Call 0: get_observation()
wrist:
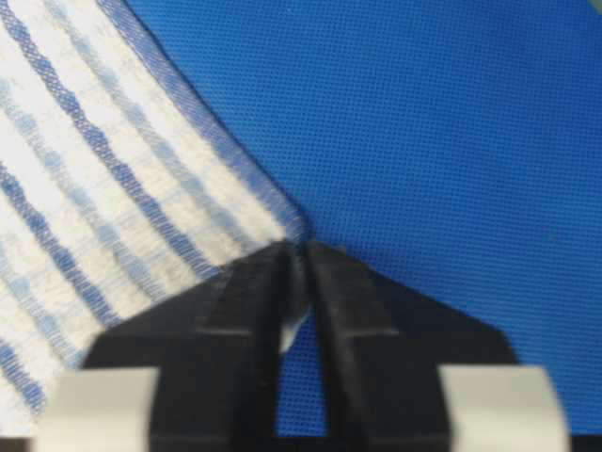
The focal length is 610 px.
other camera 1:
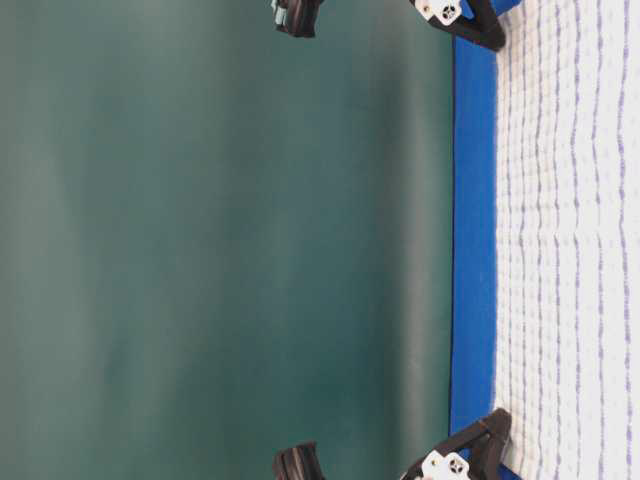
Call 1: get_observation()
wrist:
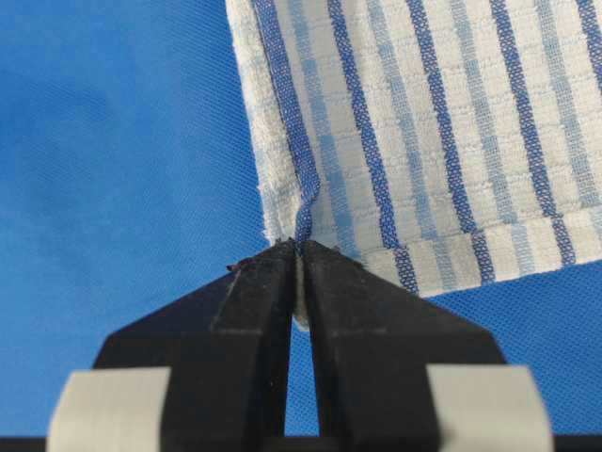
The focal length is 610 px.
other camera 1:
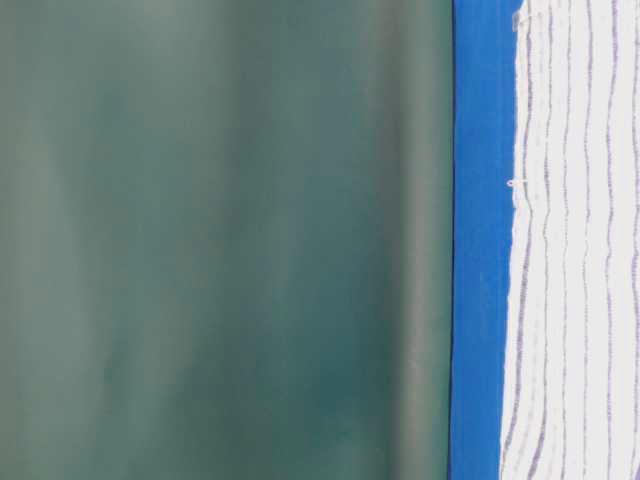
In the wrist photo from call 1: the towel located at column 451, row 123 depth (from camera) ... 7 inches
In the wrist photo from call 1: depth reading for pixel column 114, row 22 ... 9 inches
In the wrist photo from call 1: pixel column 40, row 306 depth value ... 9 inches
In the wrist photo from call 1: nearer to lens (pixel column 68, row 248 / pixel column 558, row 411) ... pixel column 558, row 411
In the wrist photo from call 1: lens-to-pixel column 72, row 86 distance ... 9 inches
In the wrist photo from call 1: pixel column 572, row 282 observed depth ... 7 inches
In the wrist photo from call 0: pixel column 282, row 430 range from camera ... 7 inches
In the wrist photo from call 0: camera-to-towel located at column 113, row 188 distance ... 6 inches
